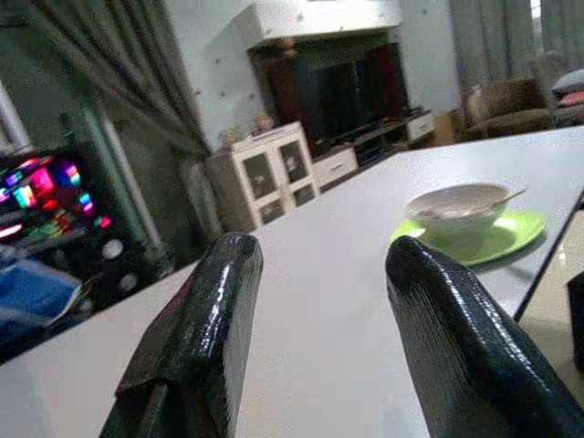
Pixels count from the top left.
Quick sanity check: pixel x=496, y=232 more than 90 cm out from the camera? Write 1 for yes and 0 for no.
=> 0
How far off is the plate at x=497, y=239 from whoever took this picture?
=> ~49 cm.
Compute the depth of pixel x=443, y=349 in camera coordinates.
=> ~7 cm.
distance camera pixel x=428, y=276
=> ~8 cm.
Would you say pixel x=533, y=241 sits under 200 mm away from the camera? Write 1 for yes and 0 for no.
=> 0
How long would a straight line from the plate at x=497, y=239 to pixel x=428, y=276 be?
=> ~48 cm.
